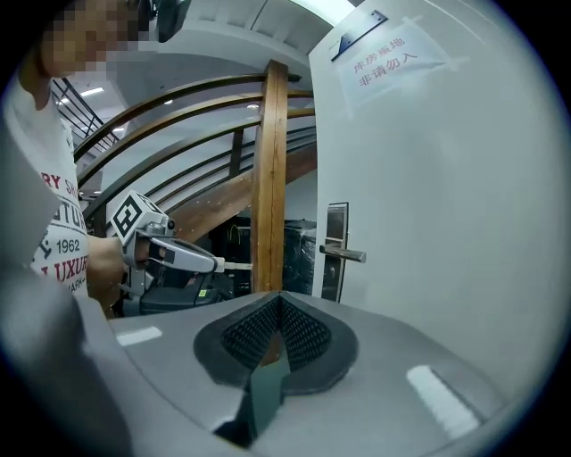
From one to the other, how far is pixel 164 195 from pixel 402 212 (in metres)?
2.387

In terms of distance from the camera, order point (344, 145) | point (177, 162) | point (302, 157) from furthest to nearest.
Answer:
point (177, 162) > point (302, 157) > point (344, 145)

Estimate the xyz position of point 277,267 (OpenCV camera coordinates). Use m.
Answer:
(-0.039, 0.237, 0.756)

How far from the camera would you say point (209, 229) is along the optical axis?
2.329 feet

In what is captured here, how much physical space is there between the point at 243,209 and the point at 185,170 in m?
1.614

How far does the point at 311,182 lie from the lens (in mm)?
2924

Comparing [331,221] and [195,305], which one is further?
[195,305]

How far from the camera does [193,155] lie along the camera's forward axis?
1679 millimetres

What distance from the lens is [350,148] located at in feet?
1.095

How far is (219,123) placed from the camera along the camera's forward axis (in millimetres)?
1870

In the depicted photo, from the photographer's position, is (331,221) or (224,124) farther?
(224,124)

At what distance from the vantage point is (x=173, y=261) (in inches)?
6.44

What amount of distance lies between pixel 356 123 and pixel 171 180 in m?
2.235

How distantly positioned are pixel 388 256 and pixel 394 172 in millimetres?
184

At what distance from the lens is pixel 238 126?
65.4cm

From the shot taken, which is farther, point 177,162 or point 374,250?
point 177,162

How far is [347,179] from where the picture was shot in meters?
0.351

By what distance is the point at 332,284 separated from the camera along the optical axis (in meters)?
0.389

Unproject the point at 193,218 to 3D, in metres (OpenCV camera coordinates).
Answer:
(-0.505, -0.044, 0.662)

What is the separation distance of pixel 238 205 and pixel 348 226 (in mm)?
641

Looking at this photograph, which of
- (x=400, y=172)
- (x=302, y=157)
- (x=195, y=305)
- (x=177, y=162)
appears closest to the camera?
(x=400, y=172)

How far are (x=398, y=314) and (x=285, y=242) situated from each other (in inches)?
42.64

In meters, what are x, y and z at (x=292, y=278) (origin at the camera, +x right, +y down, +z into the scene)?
(0.071, 0.499, 1.227)
